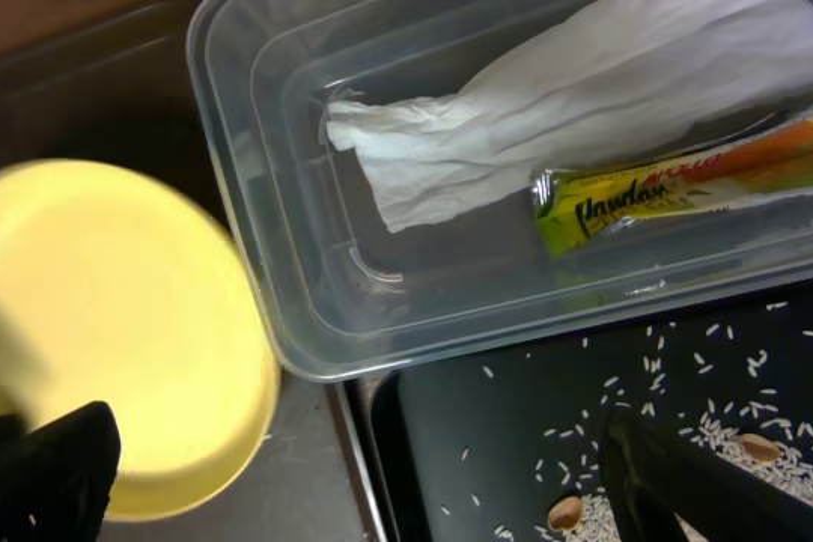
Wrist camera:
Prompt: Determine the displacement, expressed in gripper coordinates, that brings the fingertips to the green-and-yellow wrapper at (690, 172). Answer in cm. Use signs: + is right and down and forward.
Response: [+14.3, -2.3, +13.4]

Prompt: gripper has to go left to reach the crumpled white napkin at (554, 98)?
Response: No.

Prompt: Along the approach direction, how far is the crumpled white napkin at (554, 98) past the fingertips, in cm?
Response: 15.6

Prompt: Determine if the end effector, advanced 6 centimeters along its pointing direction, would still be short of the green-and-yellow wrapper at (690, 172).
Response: Yes.

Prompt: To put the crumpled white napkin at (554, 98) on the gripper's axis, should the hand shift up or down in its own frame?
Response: up

